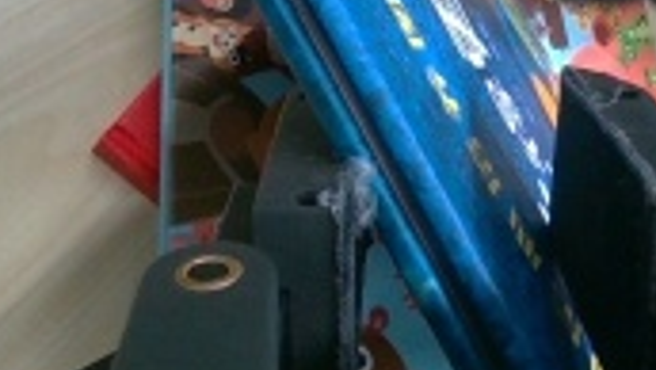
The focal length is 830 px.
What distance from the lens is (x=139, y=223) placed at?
0.889 ft

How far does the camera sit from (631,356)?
3.20 inches

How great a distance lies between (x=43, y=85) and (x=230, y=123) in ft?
0.199

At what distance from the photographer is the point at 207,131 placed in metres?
0.254

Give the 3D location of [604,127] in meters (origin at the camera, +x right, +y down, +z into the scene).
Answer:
(0.030, -0.006, 0.087)

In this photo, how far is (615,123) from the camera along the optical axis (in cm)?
8.7

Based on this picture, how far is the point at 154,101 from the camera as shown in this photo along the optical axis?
273 mm

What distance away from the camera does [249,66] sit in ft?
0.883

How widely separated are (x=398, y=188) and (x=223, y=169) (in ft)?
0.574

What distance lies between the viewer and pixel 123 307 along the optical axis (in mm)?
262

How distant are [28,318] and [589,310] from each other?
193 mm

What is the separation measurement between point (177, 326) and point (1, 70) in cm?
21.9

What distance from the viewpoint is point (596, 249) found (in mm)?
90

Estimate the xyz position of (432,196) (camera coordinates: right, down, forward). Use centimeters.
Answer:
(1.0, 0.1, 8.2)

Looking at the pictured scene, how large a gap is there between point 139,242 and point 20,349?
0.046 m

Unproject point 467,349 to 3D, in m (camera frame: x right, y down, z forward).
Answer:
(0.013, 0.015, 0.080)

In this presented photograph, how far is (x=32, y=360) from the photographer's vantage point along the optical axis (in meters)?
0.245
